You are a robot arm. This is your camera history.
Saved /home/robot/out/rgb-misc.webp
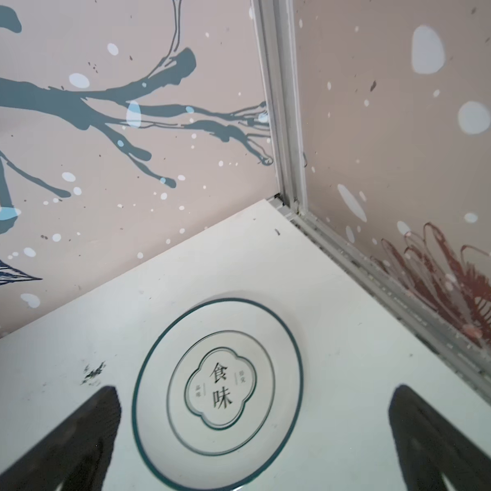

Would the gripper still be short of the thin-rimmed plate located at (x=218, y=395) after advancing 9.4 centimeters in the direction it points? Yes.
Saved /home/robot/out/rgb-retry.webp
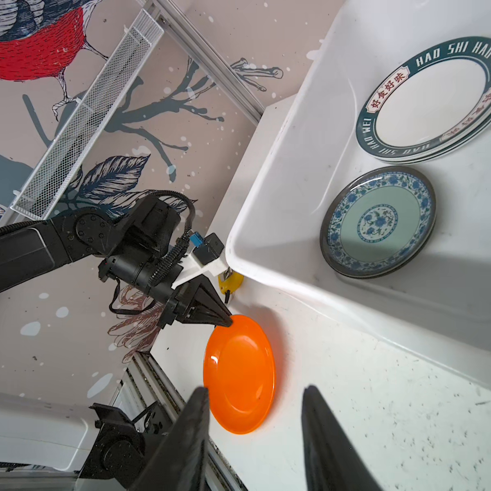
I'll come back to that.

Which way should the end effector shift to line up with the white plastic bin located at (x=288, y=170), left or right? Right.
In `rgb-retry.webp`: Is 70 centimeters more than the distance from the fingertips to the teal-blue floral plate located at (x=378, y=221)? Yes.
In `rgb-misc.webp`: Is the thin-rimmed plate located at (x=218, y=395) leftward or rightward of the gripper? Left.
